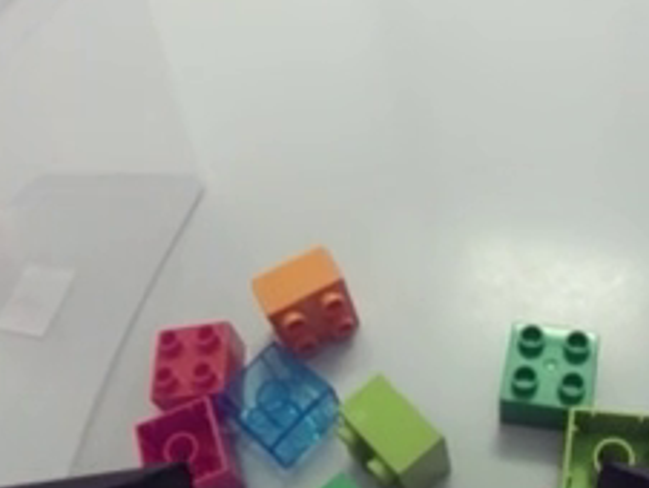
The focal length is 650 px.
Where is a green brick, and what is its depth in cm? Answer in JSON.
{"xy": [549, 371], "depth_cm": 21.7}
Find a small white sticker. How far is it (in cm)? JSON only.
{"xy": [47, 282], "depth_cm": 21.5}
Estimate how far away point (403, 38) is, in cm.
36.9
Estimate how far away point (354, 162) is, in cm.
31.3
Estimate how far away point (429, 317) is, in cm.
25.8
